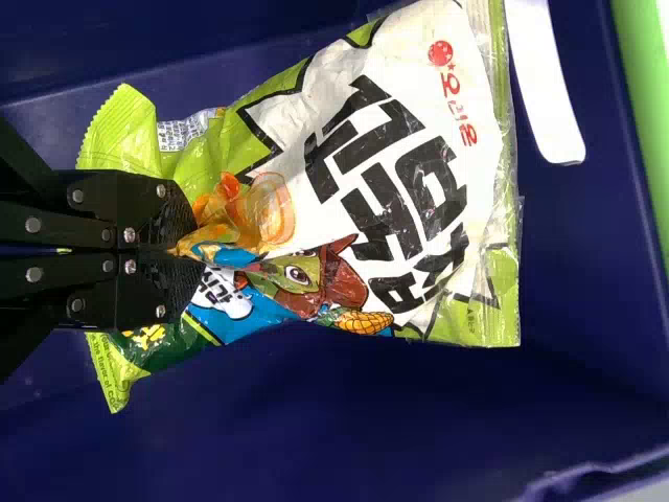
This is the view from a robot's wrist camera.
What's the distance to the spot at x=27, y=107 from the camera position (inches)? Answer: It's about 9.2 inches away.
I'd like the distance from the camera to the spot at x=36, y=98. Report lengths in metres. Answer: The camera is 0.234 metres from the spot at x=36, y=98.
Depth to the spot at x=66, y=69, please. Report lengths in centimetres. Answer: Maybe 22.4 centimetres.
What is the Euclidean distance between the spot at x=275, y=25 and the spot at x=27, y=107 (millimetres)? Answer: I'd say 149 millimetres.
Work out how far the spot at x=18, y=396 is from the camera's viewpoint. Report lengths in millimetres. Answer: It's about 253 millimetres away.
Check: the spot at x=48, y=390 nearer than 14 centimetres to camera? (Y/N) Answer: N
